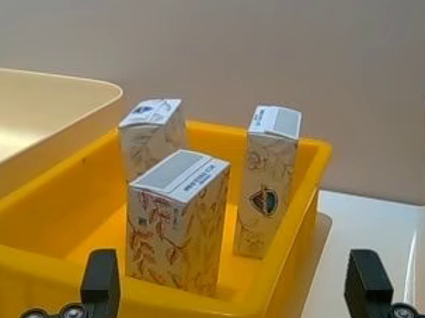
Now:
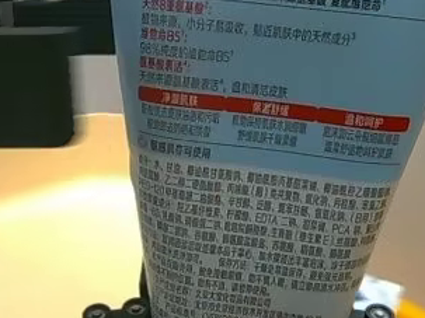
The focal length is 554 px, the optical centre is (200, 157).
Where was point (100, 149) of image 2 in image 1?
out of view
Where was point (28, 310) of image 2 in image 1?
out of view
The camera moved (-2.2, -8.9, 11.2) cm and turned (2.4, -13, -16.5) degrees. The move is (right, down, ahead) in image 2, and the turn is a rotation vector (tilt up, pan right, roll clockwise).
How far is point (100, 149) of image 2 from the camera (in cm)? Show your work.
Same point in image 1: out of view, so can't triangulate
Depth by eye ≈ 56.2 cm
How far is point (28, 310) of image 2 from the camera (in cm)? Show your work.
Same point in image 1: out of view, so can't triangulate
Depth by eye ≈ 39.1 cm
